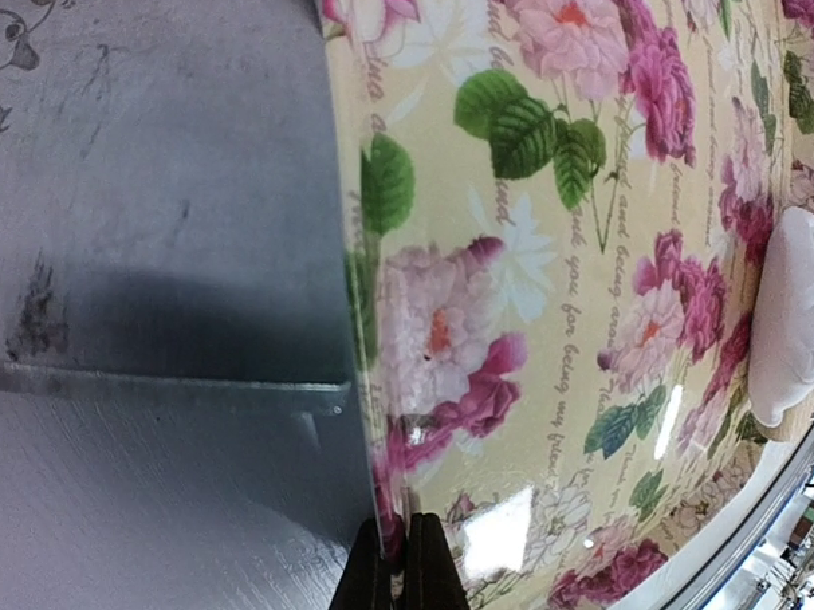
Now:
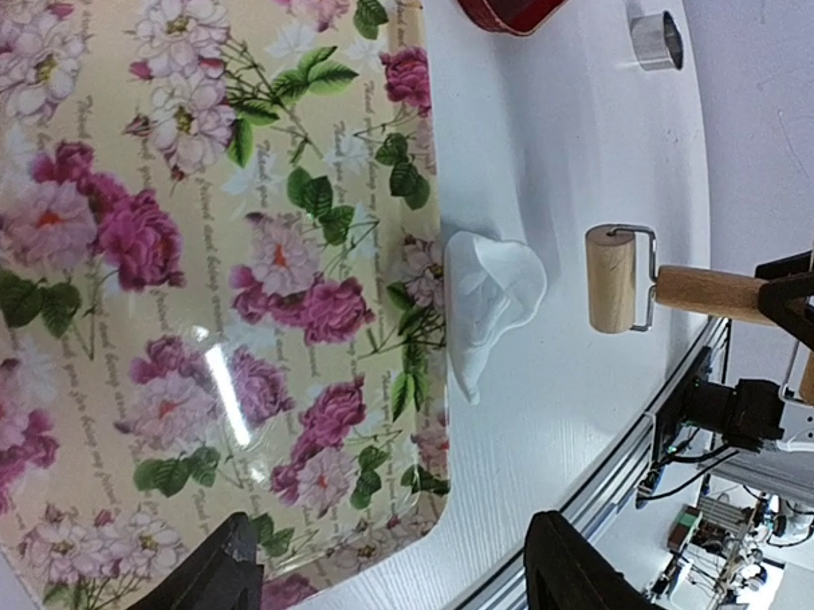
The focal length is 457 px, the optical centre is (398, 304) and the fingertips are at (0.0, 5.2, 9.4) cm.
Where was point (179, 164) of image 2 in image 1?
[691, 12]
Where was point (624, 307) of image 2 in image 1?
out of view
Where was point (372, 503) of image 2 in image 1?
[715, 453]
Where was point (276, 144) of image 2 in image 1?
[743, 27]
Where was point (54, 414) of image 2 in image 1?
[530, 343]
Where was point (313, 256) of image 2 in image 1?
[760, 163]
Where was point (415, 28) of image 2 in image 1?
out of view
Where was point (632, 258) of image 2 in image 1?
out of view
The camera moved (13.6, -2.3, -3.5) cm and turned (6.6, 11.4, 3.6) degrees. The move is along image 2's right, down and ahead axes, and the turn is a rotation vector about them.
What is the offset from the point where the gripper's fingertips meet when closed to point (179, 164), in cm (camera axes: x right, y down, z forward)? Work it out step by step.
In image 1: (691, 12)
Lens distortion: too large to triangulate
Depth ≈ 14.8 cm
Right of the camera ≈ -8.0 cm
Down from the camera ≈ -5.1 cm
From the fingertips = (right, down, depth) − fingertips = (-8.0, -5.1, 14.8) − (0.0, 5.2, 9.4) = (-8.0, -10.3, 5.4) cm
Would closing now pinch that exact spot? no
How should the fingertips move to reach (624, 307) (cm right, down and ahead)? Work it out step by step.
In image 1: out of view, so can't triangulate
Depth ≈ 24.6 cm
Right of the camera ≈ 13.2 cm
Down from the camera ≈ 0.2 cm
From the fingertips = (right, down, depth) − fingertips = (13.2, 0.2, 24.6) − (0.0, 5.2, 9.4) = (13.2, -5.0, 15.2) cm
Would closing now pinch that exact spot? no
